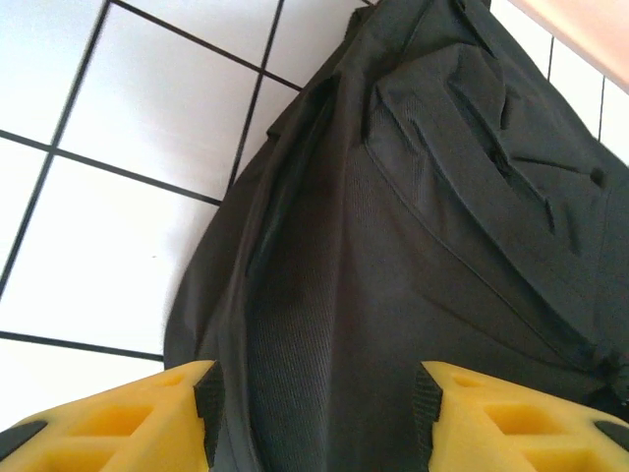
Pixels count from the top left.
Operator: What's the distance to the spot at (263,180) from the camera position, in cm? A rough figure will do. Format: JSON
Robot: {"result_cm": 22}
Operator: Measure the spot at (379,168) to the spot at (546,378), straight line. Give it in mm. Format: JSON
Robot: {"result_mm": 220}
